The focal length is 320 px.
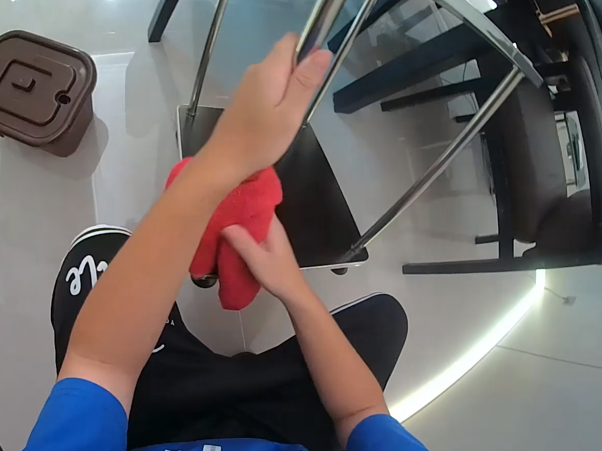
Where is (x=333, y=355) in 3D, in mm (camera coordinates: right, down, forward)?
(45, 166, 378)

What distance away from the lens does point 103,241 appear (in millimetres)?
304

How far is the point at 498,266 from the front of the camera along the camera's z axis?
2.418ft

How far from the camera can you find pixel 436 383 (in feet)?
3.80

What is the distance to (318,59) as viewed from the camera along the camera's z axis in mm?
206

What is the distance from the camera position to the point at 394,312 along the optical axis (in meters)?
0.55

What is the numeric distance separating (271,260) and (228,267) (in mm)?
58

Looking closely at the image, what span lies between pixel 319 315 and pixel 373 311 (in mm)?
215

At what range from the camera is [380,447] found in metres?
0.28

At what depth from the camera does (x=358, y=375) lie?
0.38 metres

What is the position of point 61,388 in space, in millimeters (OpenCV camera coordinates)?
(-195, 143, 183)

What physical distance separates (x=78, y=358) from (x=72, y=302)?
92 mm

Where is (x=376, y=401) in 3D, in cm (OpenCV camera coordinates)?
(11.5, 24.9, 39.0)

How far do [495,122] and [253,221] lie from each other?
28.12 inches

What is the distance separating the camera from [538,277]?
87.13 inches

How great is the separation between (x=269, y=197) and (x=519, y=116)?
2.391 feet

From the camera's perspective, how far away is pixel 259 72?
214 millimetres
